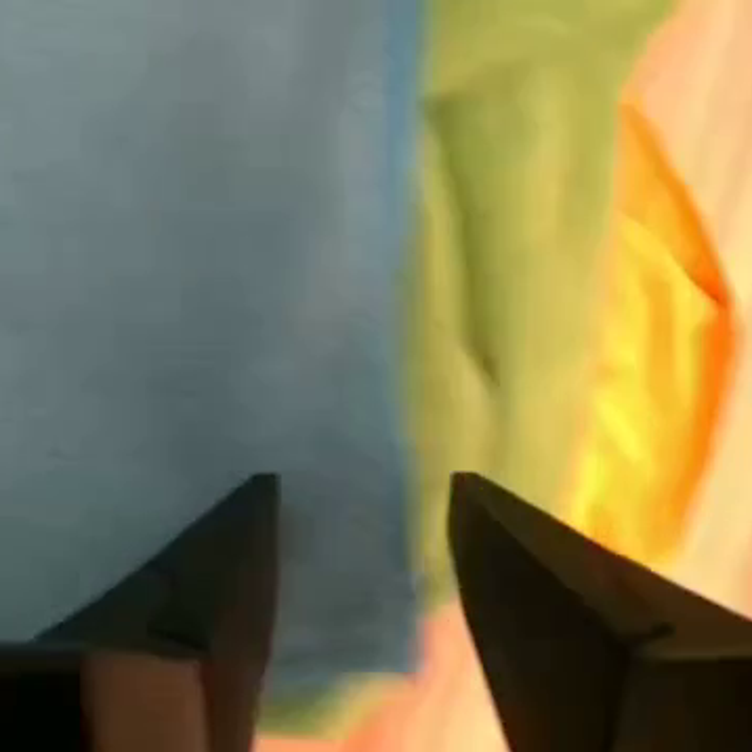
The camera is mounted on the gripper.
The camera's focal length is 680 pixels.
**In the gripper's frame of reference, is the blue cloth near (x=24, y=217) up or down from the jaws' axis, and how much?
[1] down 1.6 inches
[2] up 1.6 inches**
2

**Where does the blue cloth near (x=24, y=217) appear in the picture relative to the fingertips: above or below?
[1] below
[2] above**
2

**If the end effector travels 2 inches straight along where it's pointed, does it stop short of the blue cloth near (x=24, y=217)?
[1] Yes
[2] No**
2

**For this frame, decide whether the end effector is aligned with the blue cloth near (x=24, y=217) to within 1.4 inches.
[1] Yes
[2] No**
2

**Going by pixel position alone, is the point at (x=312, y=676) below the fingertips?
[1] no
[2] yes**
2

